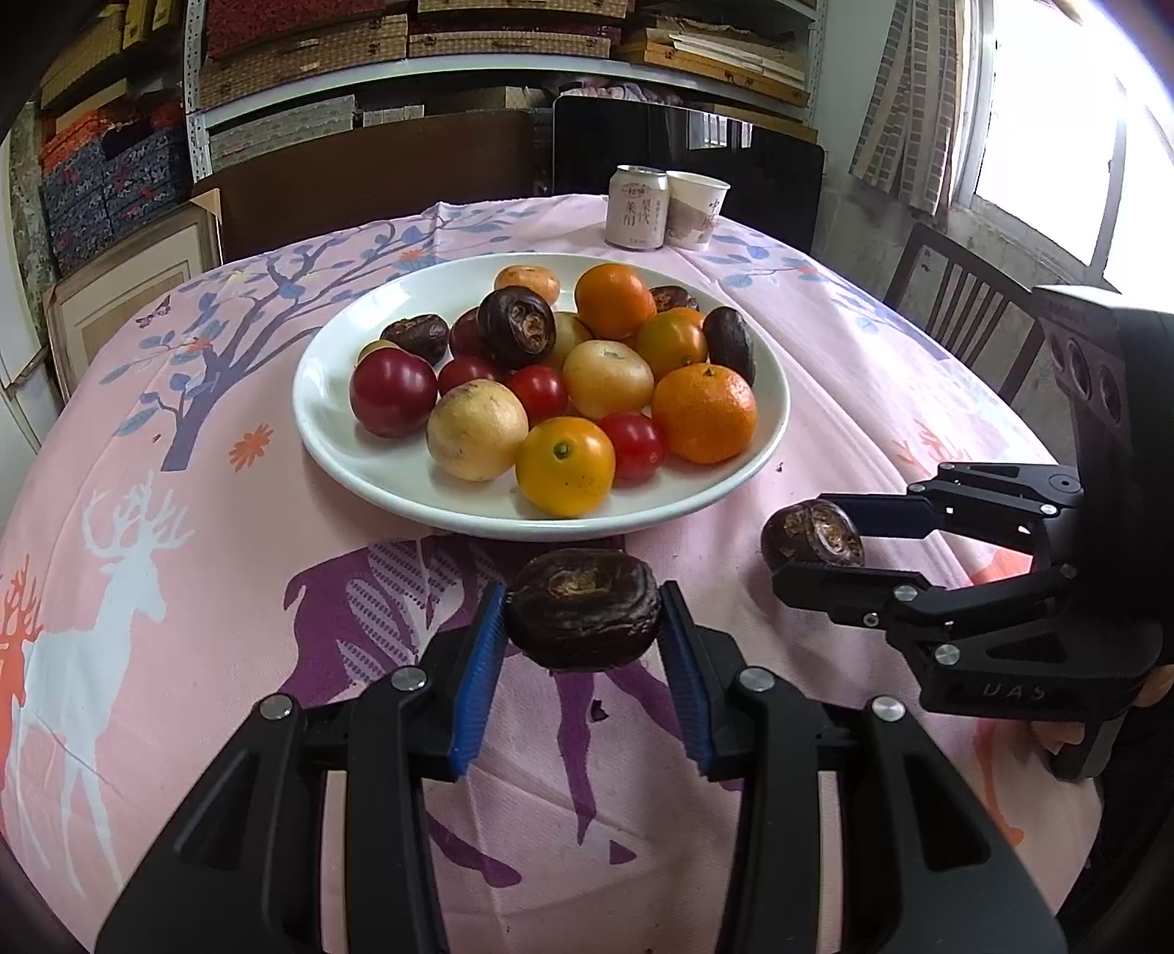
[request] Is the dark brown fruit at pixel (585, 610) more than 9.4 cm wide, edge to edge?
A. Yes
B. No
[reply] B.
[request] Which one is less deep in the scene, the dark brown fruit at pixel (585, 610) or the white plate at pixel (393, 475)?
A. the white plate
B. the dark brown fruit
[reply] B.
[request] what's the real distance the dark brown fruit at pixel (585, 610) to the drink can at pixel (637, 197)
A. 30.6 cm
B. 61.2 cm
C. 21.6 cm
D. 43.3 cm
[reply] D.
